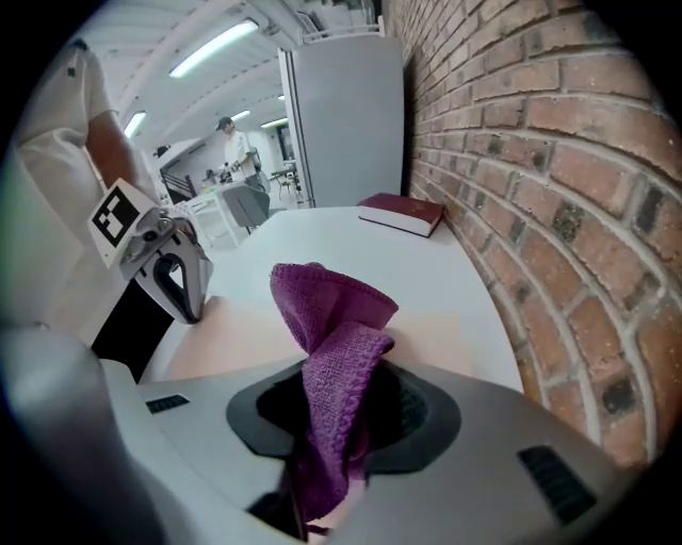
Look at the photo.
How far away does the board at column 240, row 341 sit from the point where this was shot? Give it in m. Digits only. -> 0.150
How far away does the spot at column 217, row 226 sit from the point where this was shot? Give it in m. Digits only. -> 2.681
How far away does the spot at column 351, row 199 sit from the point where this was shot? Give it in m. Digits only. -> 0.887
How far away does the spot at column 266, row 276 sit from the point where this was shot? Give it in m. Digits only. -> 0.324
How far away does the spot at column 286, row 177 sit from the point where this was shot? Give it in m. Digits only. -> 3.248
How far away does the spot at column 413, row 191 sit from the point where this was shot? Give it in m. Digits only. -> 0.785
